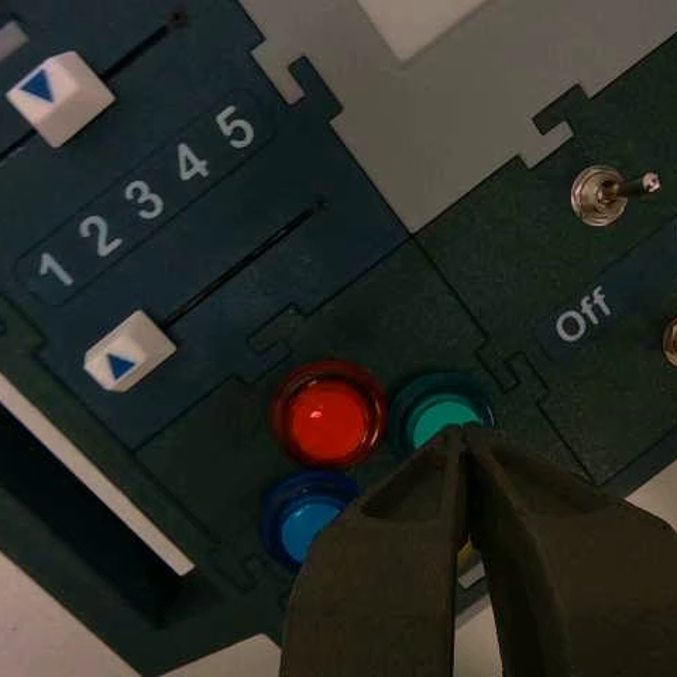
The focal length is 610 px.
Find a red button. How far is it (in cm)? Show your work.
Position in the image: (330, 405)
Endpoints: (272, 414), (384, 414)
Apparent size = 384 - 272 = 112 px
Physical size: about 3.1 cm
Distance = focal length * physical size / apparent size = 610 * 3.1 / 112 = 16.9 cm
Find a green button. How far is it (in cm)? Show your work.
Position in the image: (447, 409)
Endpoints: (409, 428), (472, 403)
Apparent size = sqrt((472 - 409)^2 + (428 - 403)^2) = 68 px
Physical size: about 1.9 cm
Distance = focal length * physical size / apparent size = 610 * 1.9 / 68 = 17.0 cm
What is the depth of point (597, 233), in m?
0.176
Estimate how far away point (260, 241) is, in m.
0.162
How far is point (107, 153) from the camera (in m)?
0.152
